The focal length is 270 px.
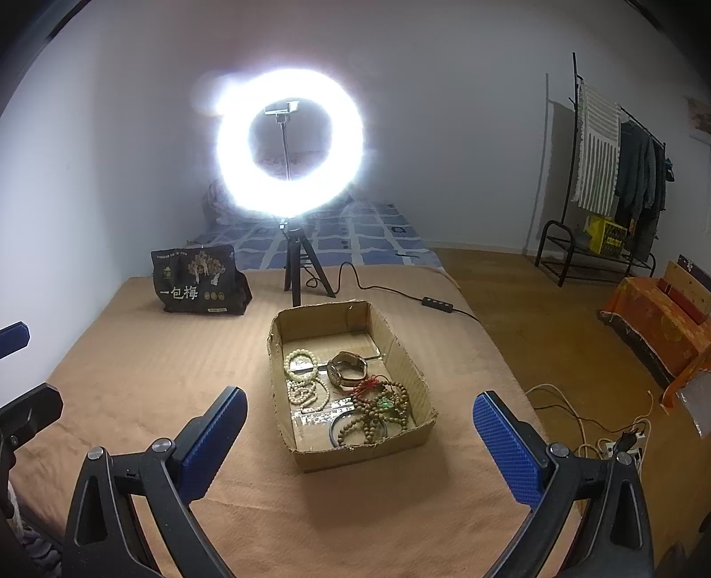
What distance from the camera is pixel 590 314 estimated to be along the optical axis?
119.6 cm

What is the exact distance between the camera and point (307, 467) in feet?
0.86

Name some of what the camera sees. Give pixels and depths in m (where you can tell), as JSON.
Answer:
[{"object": "cardboard box", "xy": [400, 356], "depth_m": 0.381}, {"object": "ring light", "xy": [289, 142]}, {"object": "dark bangle", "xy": [338, 429]}, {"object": "tan blanket", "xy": [156, 378], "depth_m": 0.374}, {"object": "watch", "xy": [349, 367], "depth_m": 0.423}]

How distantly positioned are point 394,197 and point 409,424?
1.62 meters

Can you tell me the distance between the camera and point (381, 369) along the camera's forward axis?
1.383ft

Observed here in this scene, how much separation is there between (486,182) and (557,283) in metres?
0.86

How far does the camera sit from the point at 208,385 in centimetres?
37.8

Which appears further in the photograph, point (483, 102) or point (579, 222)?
point (579, 222)

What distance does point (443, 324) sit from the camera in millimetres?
538

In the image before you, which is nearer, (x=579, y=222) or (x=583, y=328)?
(x=583, y=328)

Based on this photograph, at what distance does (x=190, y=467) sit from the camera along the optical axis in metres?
0.06

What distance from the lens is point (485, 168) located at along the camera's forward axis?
5.190ft

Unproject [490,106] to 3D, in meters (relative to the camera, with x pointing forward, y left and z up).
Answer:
(1.317, -0.905, 1.377)

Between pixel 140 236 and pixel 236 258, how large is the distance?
386 millimetres

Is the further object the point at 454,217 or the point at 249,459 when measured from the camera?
the point at 454,217

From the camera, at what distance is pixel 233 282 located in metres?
0.52

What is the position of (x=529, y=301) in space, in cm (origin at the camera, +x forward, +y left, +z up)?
(130.7, -95.6, 4.0)

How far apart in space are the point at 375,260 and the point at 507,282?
1.07m
